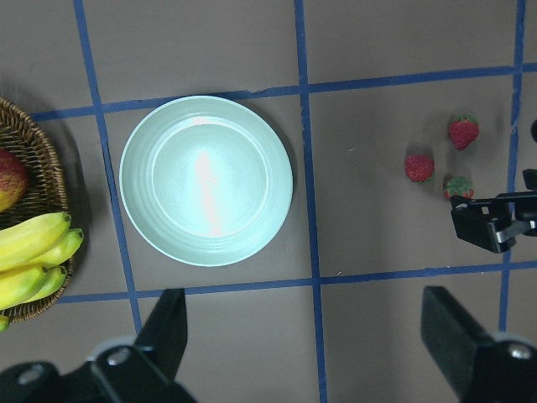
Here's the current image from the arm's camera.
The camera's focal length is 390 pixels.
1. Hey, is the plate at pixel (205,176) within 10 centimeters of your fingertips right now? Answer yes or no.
no
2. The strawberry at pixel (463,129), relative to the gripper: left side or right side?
right
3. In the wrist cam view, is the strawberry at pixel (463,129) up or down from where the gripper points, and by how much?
5.8 centimeters up
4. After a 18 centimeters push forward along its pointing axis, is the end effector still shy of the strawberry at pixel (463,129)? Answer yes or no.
yes
